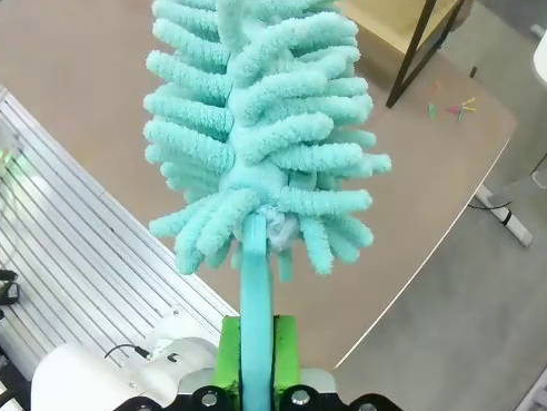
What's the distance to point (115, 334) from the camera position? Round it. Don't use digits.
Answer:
thirty-one inches
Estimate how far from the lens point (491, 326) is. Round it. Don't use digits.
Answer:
fifty-four inches
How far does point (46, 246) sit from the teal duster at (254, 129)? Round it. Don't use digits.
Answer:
thirty-five inches
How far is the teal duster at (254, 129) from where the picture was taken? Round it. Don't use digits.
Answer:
five inches
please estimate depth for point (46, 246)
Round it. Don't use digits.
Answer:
thirty-three inches
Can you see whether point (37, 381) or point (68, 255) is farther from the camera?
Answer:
point (68, 255)
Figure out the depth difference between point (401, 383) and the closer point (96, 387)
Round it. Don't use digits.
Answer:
thirty-eight inches
